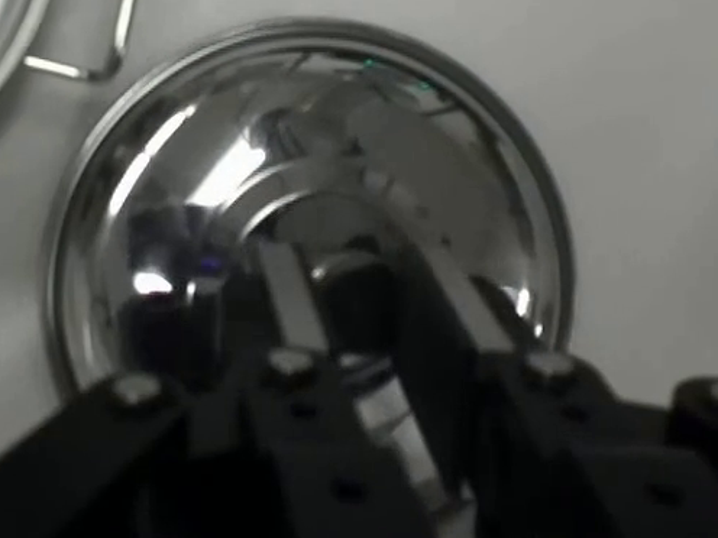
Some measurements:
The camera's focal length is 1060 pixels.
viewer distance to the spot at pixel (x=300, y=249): 18.1 cm
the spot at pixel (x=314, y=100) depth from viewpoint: 18.3 cm
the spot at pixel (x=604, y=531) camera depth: 10.5 cm
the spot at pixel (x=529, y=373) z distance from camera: 13.6 cm
